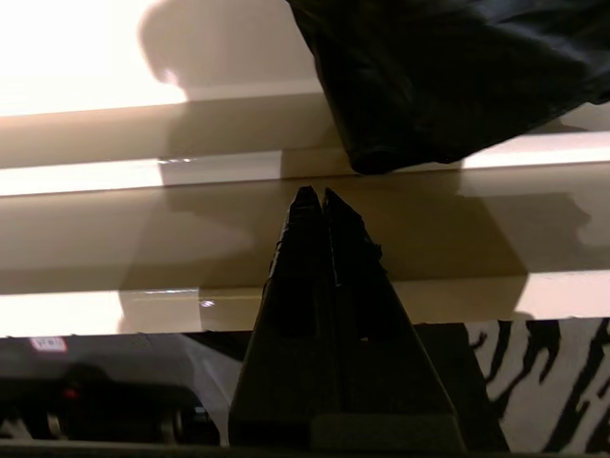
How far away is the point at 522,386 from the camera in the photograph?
0.815 meters

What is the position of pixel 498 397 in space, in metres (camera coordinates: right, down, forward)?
(0.372, 0.325, 0.837)

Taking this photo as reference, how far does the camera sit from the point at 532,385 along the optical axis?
0.814m

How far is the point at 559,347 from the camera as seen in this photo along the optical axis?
0.750 metres

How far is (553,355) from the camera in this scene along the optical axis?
2.498ft

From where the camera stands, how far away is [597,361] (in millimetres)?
770

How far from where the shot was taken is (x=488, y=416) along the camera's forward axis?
88.0cm

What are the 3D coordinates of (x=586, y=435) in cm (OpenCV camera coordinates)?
(59.0, 43.6, 92.0)

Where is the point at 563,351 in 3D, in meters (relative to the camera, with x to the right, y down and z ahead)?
(0.445, 0.212, 0.754)

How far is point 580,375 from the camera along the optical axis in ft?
2.602

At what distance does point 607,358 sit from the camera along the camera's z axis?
2.509 feet

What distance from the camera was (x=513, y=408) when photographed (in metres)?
0.862
